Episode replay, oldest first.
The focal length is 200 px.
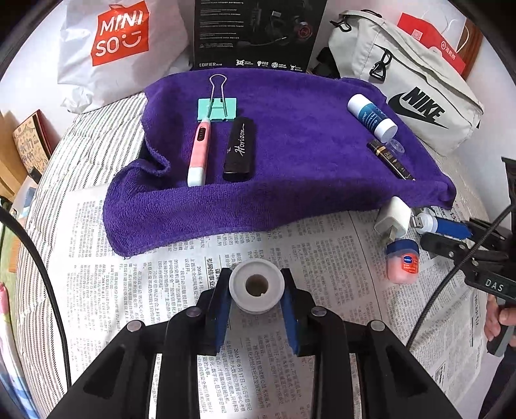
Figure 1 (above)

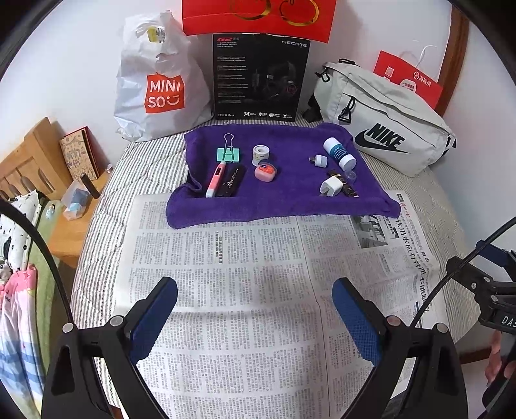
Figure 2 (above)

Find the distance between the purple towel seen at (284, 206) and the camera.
Roughly 0.282 meters.
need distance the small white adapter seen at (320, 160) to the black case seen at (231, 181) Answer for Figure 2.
Roughly 0.173 meters.
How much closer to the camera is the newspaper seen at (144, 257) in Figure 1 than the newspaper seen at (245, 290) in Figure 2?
0.110 meters.
